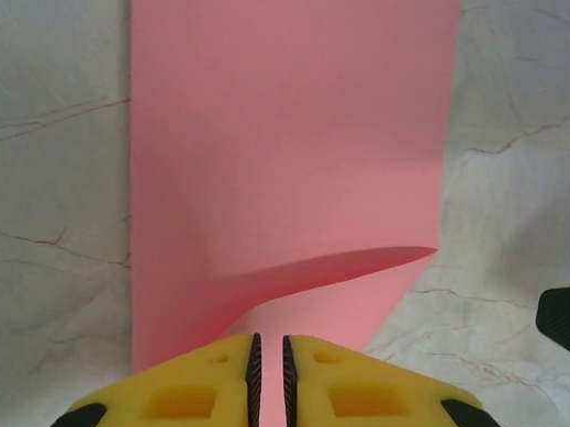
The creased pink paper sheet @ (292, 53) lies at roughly 10.9 cm from the camera.
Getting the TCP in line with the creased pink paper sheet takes 0.5 cm to the right and 5.7 cm up.
